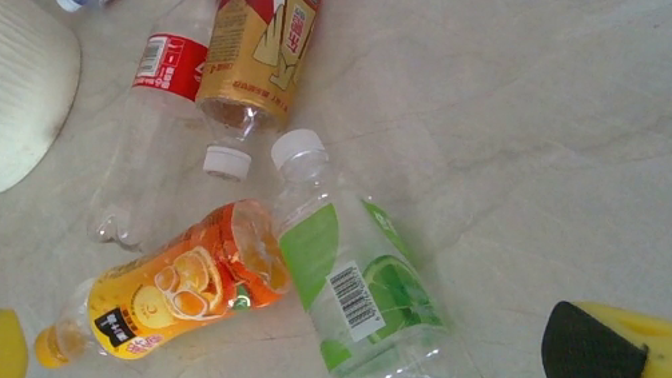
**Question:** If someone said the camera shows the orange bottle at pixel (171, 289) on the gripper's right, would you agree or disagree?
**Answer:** disagree

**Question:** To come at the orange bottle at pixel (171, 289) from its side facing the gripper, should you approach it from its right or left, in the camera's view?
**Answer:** right

